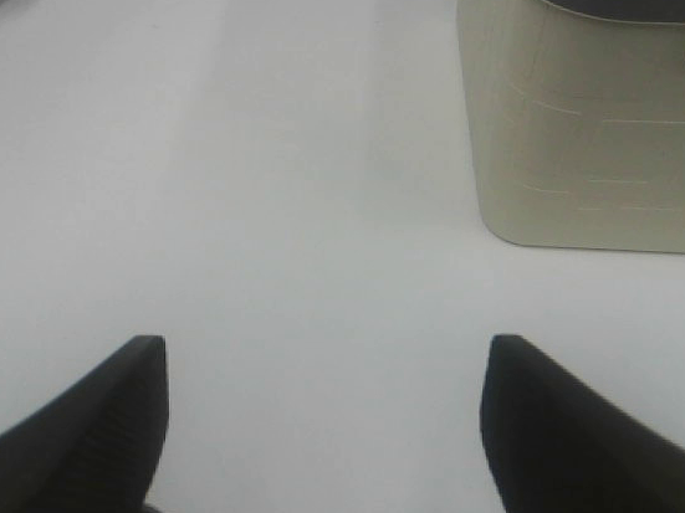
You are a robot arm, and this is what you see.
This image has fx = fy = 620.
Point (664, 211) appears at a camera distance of 41.1 cm.
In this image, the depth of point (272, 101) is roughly 54.5 cm.
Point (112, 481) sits 9.4 cm from the camera.
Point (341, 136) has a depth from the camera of 52.1 cm.
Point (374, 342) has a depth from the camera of 40.2 cm.
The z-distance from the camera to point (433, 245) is 45.2 cm.
